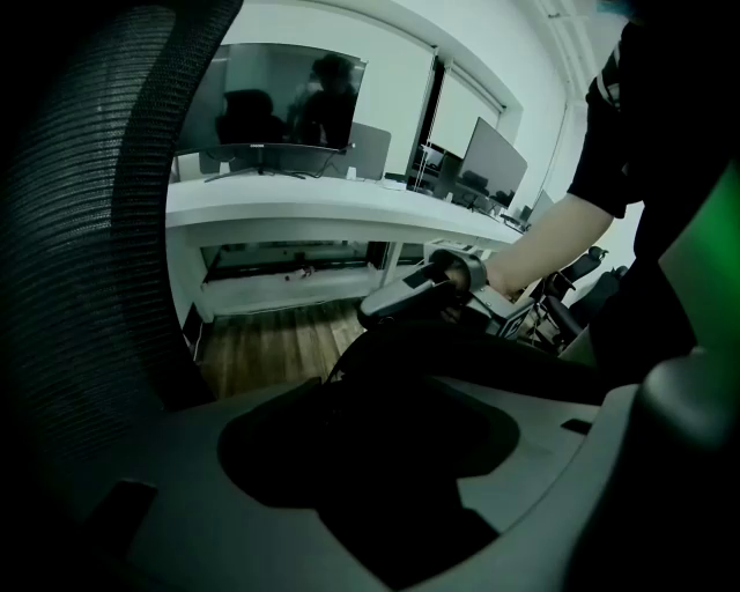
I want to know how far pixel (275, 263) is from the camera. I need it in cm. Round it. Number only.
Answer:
134
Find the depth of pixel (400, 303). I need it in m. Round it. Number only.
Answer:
0.17
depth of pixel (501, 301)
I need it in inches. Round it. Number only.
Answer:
6
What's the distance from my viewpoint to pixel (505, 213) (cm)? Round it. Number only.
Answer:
134
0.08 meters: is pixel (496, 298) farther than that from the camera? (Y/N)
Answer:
Y
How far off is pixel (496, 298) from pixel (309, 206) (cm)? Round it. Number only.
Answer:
27
